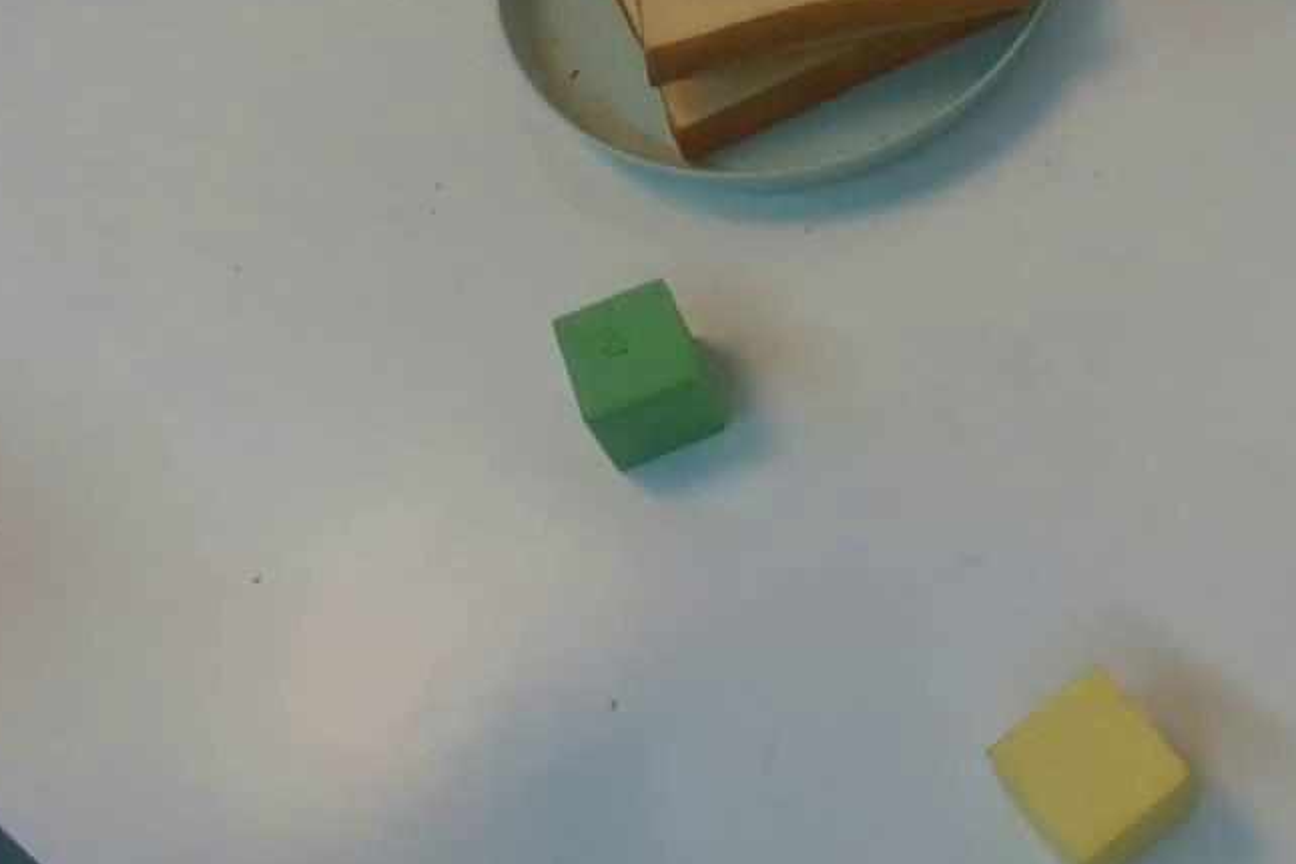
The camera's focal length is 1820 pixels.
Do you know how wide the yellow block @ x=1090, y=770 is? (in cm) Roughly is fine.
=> 4 cm
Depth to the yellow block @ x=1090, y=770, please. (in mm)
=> 428 mm
